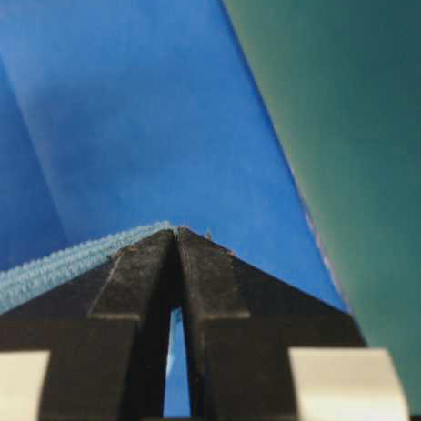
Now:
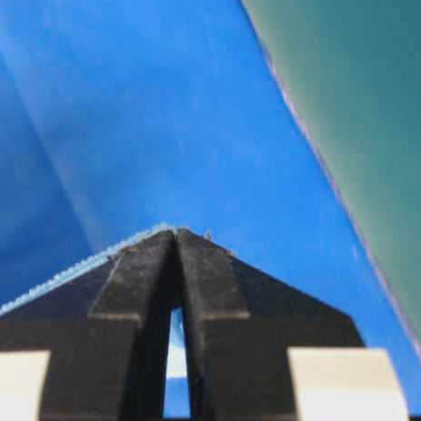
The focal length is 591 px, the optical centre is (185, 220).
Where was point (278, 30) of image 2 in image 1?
[320, 191]
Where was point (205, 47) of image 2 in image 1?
[250, 207]
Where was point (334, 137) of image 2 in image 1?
[370, 301]
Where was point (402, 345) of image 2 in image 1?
out of view
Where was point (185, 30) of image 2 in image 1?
[232, 189]
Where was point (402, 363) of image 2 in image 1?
out of view
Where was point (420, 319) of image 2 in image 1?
out of view
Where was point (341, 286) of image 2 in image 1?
out of view
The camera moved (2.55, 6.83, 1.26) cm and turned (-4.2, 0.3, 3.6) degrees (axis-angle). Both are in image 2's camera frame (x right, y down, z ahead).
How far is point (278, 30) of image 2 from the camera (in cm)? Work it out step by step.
Same point in image 1: (320, 191)
Lens distortion: small
Corrected for the turn = (320, 191) rotated by (4.2, -0.3, -3.6) degrees = (314, 139)
Shift in y = 139 - 30 = 109 px
Pixels from centre = 139 - 220 = -81 px
Depth = (focal length * move down - pixels from centre * move ahead) / shift = (591 * 6.83 - (-81) * 1.26) / 109 = (4036.53 - (-102.06)) / 109 = 4138.59 / 109 = 38.0 cm
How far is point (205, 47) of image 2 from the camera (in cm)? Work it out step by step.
Same point in image 1: (250, 207)
Lens distortion: small
Corrected for the turn = (250, 207) rotated by (4.2, -0.3, -3.6) degrees = (245, 160)
Shift in y = 160 - 47 = 113 px
Pixels from centre = 160 - 220 = -60 px
Depth = (focal length * move down - pixels from centre * move ahead) / shift = (591 * 6.83 - (-60) * 1.26) / 113 = (4036.53 - (-75.6)) / 113 = 4112.13 / 113 = 36.4 cm
